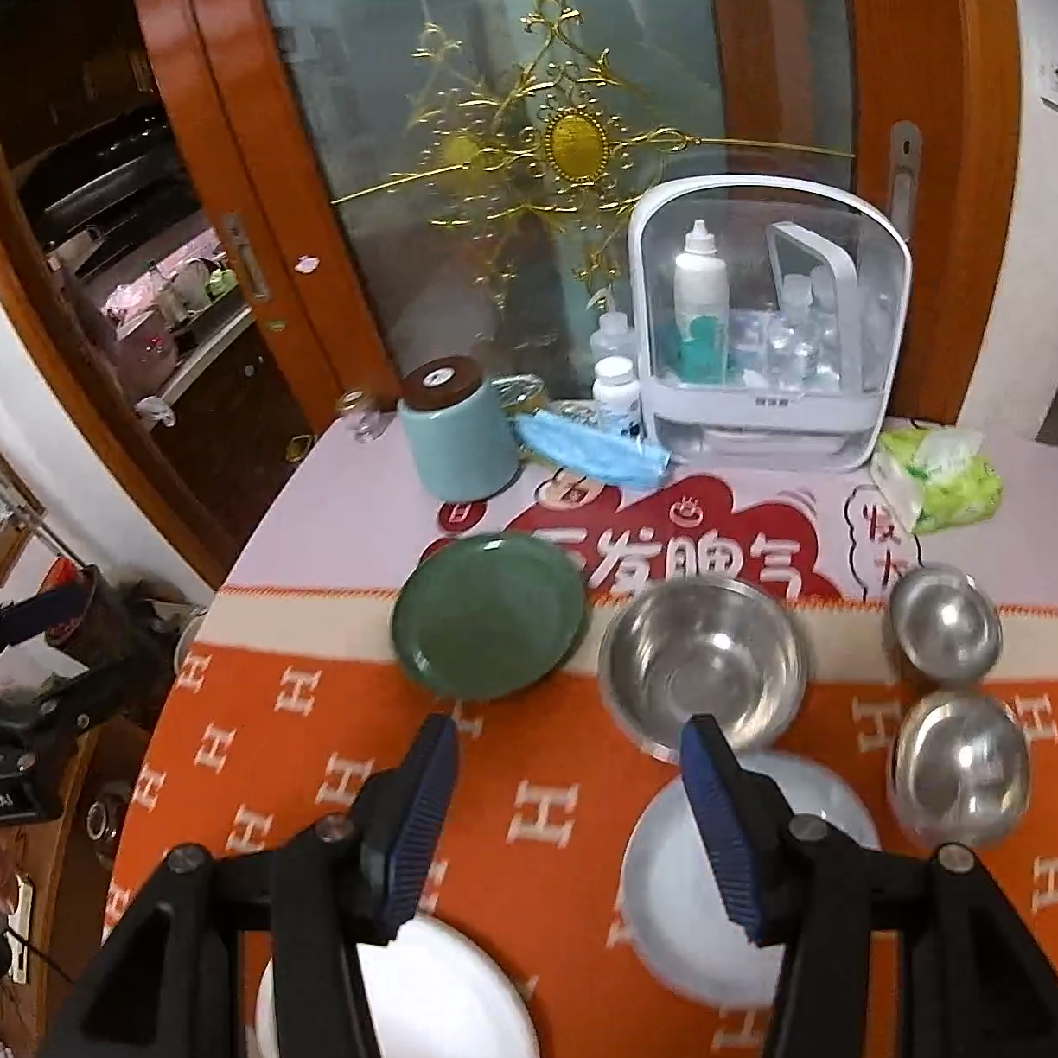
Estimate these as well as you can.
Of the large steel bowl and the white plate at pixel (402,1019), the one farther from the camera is the large steel bowl.
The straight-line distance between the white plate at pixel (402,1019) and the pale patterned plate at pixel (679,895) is 220 mm.
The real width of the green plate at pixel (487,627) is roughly 182 mm.
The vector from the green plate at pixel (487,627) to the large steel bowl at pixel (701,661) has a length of 188 mm.
